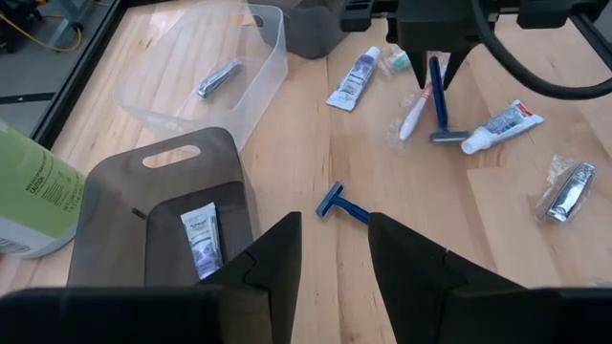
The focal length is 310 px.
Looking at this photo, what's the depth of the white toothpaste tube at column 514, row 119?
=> ~0.33 m.
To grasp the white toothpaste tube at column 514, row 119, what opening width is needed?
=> ~0.03 m.
